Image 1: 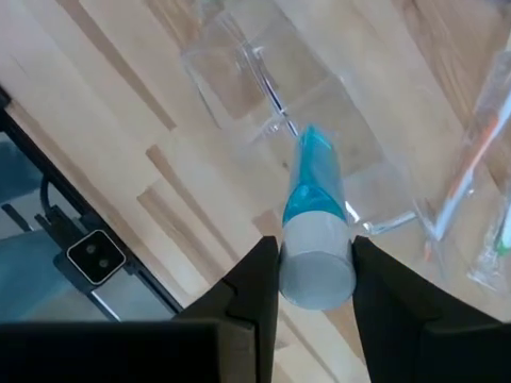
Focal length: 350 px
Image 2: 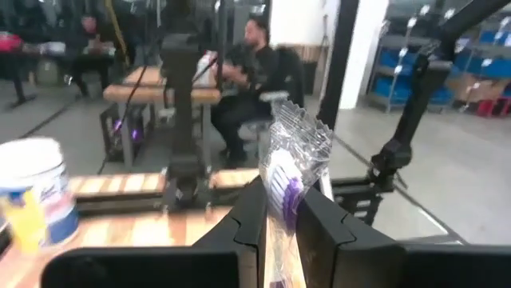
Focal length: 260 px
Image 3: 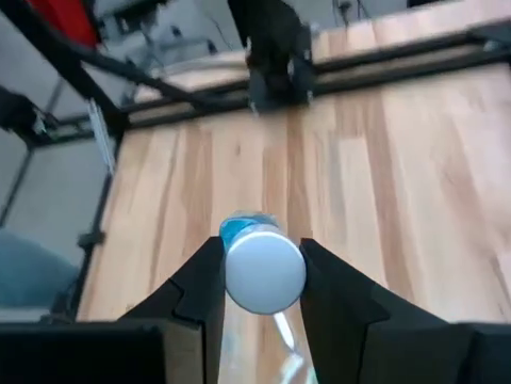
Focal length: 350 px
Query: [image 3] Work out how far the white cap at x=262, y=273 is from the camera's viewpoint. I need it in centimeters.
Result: 9.0
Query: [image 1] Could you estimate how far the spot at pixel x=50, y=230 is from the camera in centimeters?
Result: 33.6
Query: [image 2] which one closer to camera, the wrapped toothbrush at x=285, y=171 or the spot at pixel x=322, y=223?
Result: spot at pixel x=322, y=223
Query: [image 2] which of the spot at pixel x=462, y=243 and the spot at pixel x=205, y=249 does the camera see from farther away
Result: spot at pixel x=462, y=243
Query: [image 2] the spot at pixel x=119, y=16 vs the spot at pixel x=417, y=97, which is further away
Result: spot at pixel x=119, y=16
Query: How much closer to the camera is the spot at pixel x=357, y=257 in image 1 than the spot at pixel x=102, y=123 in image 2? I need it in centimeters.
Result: 220.6
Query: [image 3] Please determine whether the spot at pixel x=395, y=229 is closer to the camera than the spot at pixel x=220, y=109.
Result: Yes
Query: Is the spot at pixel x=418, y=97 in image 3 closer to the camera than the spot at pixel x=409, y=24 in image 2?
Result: Yes
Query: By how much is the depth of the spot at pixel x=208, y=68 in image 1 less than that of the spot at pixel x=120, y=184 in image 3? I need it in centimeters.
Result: 42.9
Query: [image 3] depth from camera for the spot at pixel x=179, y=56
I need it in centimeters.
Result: 215.3
